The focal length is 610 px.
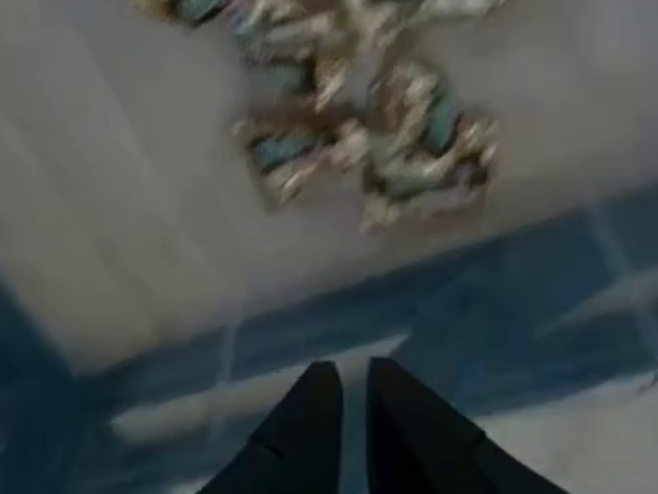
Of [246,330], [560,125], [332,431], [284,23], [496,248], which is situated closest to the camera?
[332,431]

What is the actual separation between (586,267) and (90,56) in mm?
211

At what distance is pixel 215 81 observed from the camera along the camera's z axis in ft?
0.74

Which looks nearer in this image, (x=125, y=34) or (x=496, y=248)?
(x=125, y=34)

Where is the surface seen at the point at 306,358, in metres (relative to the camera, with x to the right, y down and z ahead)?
(-0.011, 0.052, 0.278)

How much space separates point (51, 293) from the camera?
27.8cm

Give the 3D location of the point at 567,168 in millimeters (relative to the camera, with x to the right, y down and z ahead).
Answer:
(89, -29, 236)

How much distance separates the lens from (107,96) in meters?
0.23

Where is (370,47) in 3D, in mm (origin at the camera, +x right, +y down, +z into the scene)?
(14, -69, 217)

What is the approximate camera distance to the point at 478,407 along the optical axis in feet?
0.90

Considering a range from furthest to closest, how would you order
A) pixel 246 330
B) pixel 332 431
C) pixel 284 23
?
pixel 246 330 > pixel 284 23 > pixel 332 431

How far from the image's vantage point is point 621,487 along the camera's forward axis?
0.32 m

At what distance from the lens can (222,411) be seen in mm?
291

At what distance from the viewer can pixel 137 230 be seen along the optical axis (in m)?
0.26

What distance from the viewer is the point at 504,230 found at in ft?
0.82

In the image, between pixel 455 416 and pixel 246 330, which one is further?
pixel 246 330

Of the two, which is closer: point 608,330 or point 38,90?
point 38,90

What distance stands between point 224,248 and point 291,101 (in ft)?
0.23

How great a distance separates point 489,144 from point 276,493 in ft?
0.64

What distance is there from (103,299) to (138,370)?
0.141 feet

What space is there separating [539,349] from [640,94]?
0.361 feet

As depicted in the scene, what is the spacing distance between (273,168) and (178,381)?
0.12 metres

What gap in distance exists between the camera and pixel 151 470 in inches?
12.05
